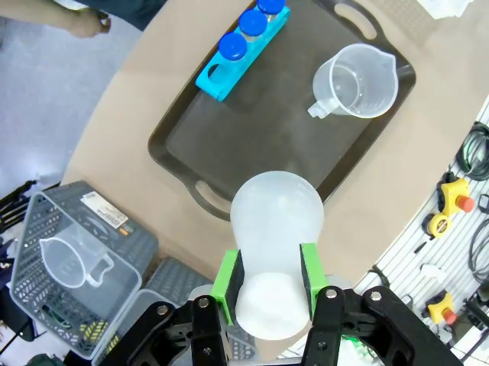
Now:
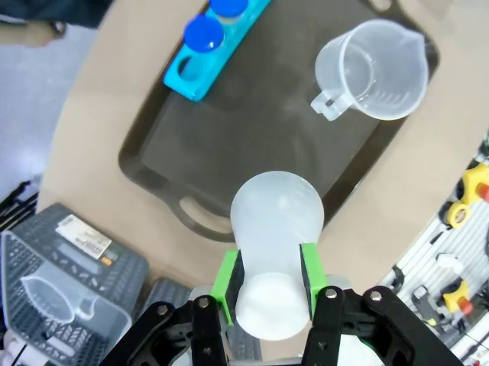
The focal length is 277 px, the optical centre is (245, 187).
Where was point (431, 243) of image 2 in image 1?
[415, 253]
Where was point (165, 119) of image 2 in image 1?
[190, 114]
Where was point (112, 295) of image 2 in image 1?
[127, 258]
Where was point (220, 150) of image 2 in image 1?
[233, 144]
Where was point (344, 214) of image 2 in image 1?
[332, 208]
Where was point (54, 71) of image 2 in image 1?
[73, 77]
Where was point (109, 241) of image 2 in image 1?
[126, 217]
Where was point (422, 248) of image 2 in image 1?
[406, 257]
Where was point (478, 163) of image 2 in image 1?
[458, 178]
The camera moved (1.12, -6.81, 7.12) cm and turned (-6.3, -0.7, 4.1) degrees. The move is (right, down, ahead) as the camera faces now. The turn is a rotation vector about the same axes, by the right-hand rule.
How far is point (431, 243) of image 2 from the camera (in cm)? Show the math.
Match in image 1: (415, 253)
Lens distortion: too large to triangulate
Depth ≈ 57.4 cm
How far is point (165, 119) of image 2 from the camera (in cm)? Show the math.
Match in image 1: (190, 114)
Lens distortion: small
Without the rotation = (190, 114) rotated by (6.3, 0.7, -4.1) degrees = (185, 85)
Disparity in y = 85 - 119 = -34 px
Pixels from centre = 85 - 187 = -102 px
Depth = (focal length * move down - pixels from centre * move ahead) / disparity = (277 * (-6.81) - (-102) * 7.12) / (-34) = (-1886.37 - (-726.24)) / (-34) = -1160.13 / (-34) = 34.1 cm
